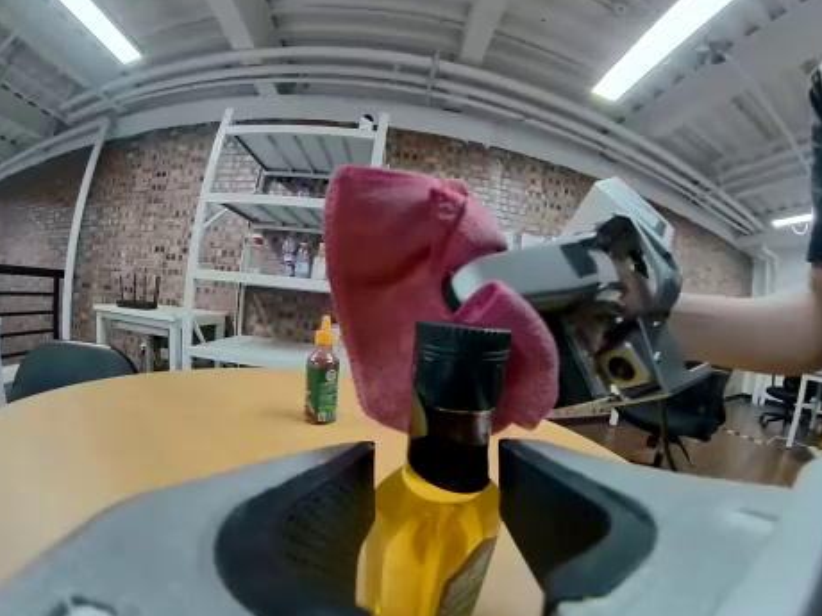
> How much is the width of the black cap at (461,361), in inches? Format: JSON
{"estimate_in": 1.1}
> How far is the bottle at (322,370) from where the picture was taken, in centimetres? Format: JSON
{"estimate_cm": 40.7}
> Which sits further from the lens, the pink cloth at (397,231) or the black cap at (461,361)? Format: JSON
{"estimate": "pink cloth"}
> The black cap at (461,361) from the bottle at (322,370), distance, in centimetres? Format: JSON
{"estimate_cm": 38.7}
